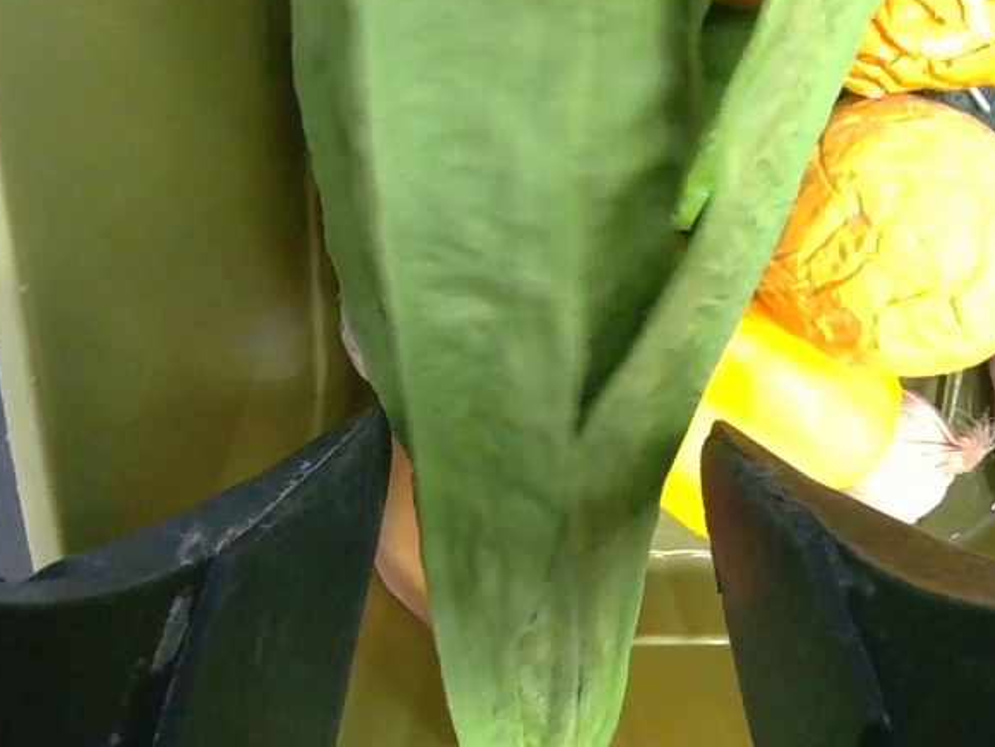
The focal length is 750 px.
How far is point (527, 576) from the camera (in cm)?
12.7
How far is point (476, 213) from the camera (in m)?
0.107
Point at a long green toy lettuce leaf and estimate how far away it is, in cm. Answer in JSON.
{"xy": [496, 59], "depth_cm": 9.9}
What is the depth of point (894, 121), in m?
0.138
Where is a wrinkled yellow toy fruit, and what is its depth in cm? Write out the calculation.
Location: (904, 279)
Opposite edges: (870, 366), (971, 117)
Span in pixels = √((971 − 870)² + (366 − 117)²) = 269 px
Physical span ≈ 5.1 cm
Depth = focal length × physical span / span in pixels = 750 × 5.1 / 269 = 14.2 cm
